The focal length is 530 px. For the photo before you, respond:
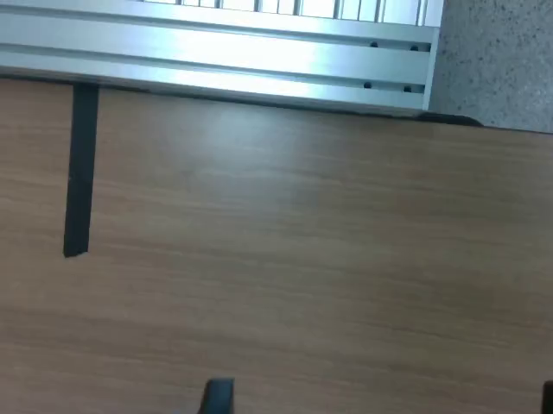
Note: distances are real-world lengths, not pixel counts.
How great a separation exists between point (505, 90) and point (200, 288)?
0.899 metres

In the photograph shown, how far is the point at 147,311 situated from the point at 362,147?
247mm

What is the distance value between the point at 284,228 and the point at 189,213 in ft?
0.288

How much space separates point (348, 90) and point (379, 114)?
59 millimetres

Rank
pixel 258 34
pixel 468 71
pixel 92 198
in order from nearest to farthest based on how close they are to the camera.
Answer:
pixel 258 34
pixel 92 198
pixel 468 71

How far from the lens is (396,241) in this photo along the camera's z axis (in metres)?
0.463

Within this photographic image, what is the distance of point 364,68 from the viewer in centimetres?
39.5

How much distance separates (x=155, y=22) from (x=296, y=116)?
13.8 centimetres

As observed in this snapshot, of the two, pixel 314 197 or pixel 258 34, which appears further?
pixel 314 197

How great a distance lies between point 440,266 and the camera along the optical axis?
461 millimetres

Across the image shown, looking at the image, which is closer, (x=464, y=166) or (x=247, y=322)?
(x=464, y=166)

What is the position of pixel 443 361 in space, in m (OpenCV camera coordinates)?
(0.148, 0.135, 0.468)

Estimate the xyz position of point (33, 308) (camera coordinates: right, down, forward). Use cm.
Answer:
(-22.8, 9.4, 50.2)

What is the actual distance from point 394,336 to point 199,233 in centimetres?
19.8

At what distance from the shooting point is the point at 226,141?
471 millimetres

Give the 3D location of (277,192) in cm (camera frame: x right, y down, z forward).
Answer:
(0.2, -1.4, 47.0)

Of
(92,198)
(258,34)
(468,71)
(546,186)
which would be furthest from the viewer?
(468,71)

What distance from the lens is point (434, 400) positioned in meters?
0.472

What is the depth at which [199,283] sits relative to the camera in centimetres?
48.4

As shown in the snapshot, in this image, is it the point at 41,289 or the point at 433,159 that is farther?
the point at 41,289

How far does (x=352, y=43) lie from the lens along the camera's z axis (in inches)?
15.67

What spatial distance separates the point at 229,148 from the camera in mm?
471

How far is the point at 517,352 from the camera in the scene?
1.513 ft
